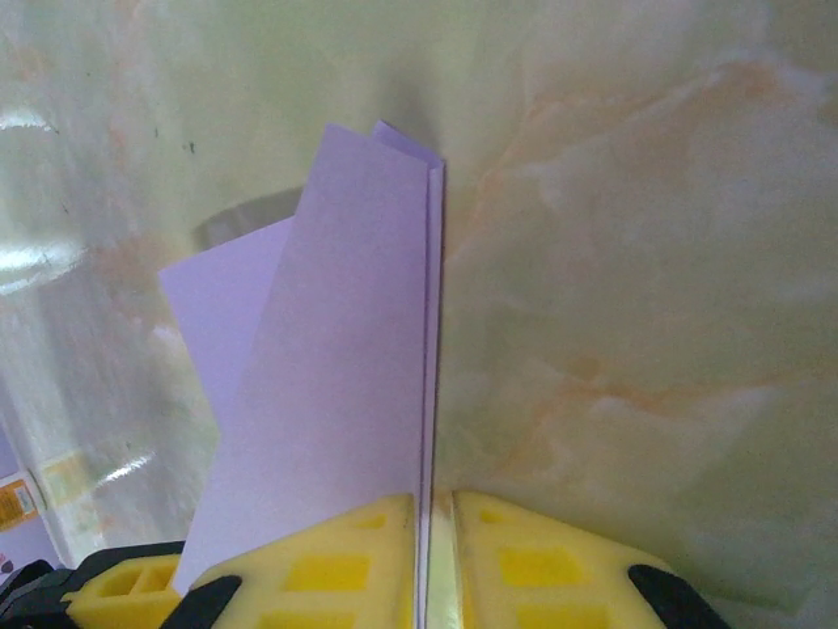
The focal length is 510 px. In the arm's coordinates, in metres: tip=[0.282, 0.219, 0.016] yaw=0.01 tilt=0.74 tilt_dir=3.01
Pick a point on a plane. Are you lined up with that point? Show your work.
Plane: at (341, 393)
Where the gripper would land if lowered vertically: (440, 508)
Gap right in the image ≈ -0.013 m
Gap up in the image ≈ 0.024 m
Image right, in the arm's axes = (cos(yaw), sin(yaw)) = (cos(0.01), sin(0.01)) = (1.000, 0.010)
Image up, in the arm's axes = (-sin(yaw), cos(yaw)) = (-0.010, 1.000)
Move = gap right × image right + gap up × image up = -0.013 × (1.000, 0.010) + 0.024 × (-0.010, 1.000) = (-0.013, 0.024) m
Goal = tip + move = (0.282, 0.219) + (-0.013, 0.024) = (0.269, 0.243) m
Length of the move = √((-0.013)² + 0.024²) = 0.027 m
Lined up (within 0.02 m)? 0.027 ≥ 0.02, so no
